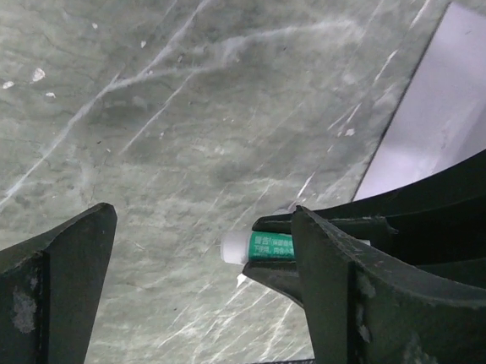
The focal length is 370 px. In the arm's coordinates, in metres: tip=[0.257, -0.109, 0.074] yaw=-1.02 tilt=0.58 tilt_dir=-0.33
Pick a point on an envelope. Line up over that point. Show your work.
Envelope: at (451, 99)
Where the gripper would land: (150, 143)
Error right in the picture ≈ 0.249 m
Error up in the picture ≈ -0.009 m, ignoring height (the point only appears above the landing spot because of the viewpoint)
Picture right, in the arm's axes = (cos(yaw), sin(yaw)) = (cos(-1.02), sin(-1.02)) = (0.523, -0.852)
Picture up, in the arm's axes = (-sin(yaw), cos(yaw)) = (0.852, 0.523)
Move = error right · picture right + error up · picture up = 0.249 · (0.523, -0.852) + (-0.009) · (0.852, 0.523) = (0.123, -0.217) m
New position = tip + move = (0.257, -0.109) + (0.123, -0.217) = (0.380, -0.326) m
Distance to move = √(0.123² + (-0.217)²) = 0.249 m
Already lined up (within 0.02 m)? 0.249 ≥ 0.02, so no
